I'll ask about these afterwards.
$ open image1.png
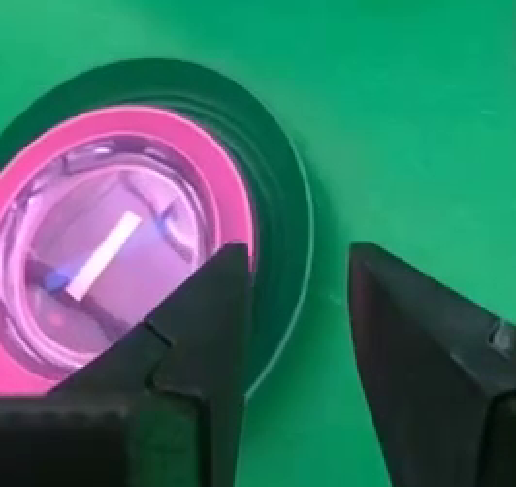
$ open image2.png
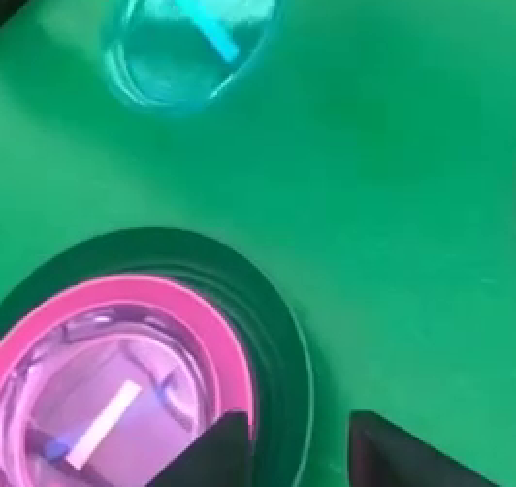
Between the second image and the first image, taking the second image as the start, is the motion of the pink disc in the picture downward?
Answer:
no
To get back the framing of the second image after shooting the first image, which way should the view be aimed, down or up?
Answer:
up
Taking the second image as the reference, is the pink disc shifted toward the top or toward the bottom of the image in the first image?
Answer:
toward the top
